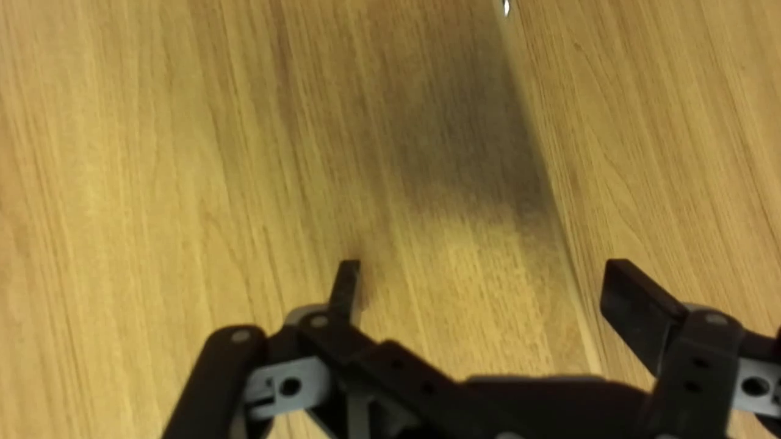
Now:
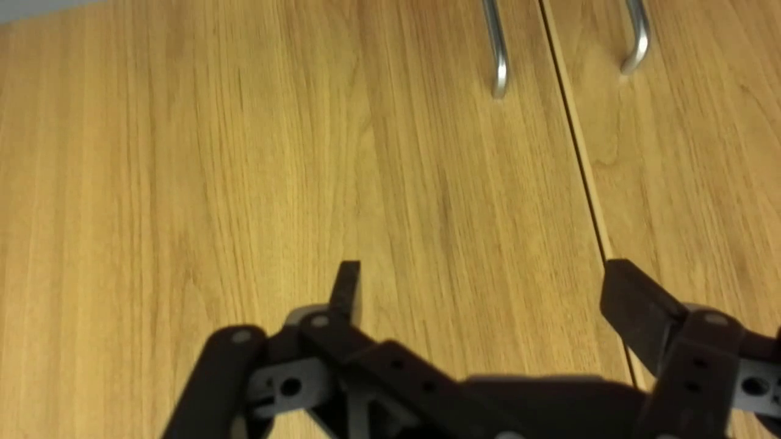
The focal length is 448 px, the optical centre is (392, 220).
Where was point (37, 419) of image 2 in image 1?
out of view
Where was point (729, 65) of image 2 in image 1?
[569, 26]
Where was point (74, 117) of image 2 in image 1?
out of view
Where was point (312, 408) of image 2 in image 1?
on the gripper
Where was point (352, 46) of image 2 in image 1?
out of view
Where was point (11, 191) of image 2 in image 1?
out of view
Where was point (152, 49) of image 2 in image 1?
out of view
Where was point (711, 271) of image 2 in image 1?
[556, 185]
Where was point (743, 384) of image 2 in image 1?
on the gripper
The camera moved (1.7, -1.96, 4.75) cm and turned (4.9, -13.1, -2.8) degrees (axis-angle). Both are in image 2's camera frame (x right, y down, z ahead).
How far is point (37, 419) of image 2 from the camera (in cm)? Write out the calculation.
Match in image 1: out of view, so can't triangulate
Depth ≈ 28.1 cm
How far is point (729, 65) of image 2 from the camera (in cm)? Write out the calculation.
Match in image 1: (569, 26)
Lens distortion: small
Corrected for the turn = (569, 26) rotated by (-4.9, 13.1, 2.8) degrees = (702, 61)
Shift in x = 702 - 729 = -27 px
Pixels from centre = 702 - 392 = 310 px
Depth = (focal length · move right - pixels from centre · move ahead) / shift = (448 · 1.7 - 310 · 4.75) / (-27) = (761.6 - 1472.5) / (-27) = -710.9 / (-27) = 26.3 cm
